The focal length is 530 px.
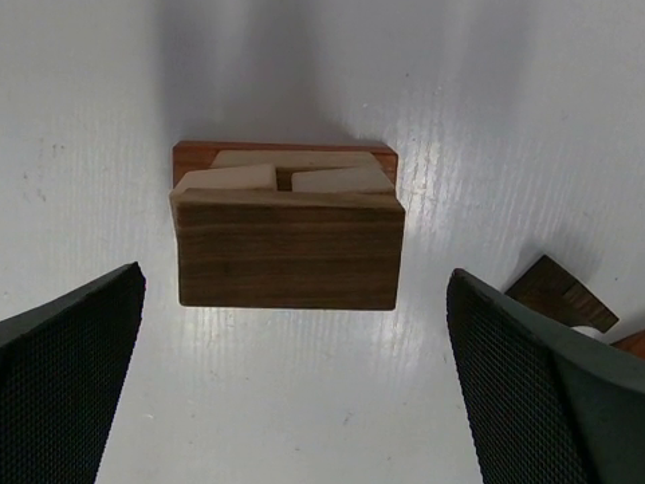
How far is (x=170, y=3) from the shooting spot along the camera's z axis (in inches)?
7.65

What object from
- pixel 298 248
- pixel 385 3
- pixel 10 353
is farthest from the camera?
pixel 385 3

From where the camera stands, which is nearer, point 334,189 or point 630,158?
point 334,189

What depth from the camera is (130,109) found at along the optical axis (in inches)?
8.17

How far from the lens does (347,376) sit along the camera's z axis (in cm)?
26.0

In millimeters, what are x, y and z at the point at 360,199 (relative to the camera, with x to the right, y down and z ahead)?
(10, -12, 143)

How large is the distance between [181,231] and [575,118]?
0.176m

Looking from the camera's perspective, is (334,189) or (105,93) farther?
(105,93)

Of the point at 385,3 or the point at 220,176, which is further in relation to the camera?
the point at 385,3

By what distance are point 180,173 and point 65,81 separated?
0.193 ft

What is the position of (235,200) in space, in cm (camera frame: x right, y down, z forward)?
(-2.3, -1.1, 13.6)

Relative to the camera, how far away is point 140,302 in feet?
0.490

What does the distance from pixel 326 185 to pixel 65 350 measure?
0.275 ft

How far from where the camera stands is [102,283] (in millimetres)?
127

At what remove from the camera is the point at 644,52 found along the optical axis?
214 millimetres

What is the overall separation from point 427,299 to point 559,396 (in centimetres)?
16.8

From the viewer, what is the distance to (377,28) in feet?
0.667

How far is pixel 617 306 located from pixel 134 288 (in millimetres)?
226

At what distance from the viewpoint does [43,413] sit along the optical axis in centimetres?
9.7

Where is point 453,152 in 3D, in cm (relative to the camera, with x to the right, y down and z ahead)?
(5.6, -3.9, 22.4)

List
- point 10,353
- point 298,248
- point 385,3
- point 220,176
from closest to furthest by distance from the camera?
point 10,353
point 298,248
point 220,176
point 385,3

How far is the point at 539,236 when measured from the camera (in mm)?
241

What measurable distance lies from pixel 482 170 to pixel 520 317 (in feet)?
0.435
